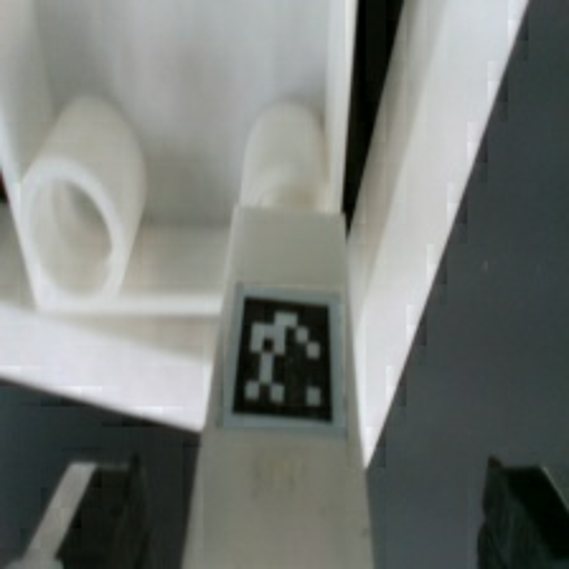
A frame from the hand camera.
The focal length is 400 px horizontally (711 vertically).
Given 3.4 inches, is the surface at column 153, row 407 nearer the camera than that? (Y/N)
N

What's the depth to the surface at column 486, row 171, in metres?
0.155 metres

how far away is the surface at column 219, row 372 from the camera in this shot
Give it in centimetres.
8.4 centimetres

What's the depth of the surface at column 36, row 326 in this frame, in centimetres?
14.0 centimetres

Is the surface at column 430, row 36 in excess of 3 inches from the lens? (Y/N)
Y

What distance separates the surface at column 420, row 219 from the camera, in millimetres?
127 millimetres

